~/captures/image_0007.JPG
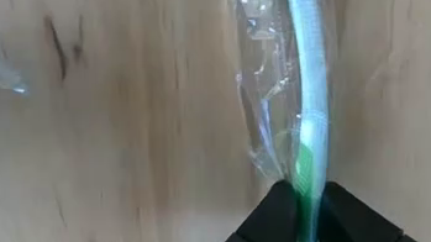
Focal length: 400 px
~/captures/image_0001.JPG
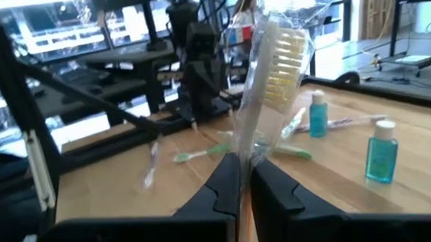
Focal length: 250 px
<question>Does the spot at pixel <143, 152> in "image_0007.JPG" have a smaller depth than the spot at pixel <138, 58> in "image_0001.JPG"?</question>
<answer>Yes</answer>
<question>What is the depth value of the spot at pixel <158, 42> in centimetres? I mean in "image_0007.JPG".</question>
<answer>6.5</answer>
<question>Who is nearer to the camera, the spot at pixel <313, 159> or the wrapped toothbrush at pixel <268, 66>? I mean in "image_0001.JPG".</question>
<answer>wrapped toothbrush at pixel <268, 66></answer>
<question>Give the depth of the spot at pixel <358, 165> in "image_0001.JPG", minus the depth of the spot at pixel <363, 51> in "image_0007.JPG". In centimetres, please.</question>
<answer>31.9</answer>
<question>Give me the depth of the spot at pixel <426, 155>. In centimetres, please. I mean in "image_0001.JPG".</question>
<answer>37.5</answer>
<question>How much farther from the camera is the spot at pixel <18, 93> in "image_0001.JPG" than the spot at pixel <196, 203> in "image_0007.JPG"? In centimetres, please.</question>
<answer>36.9</answer>
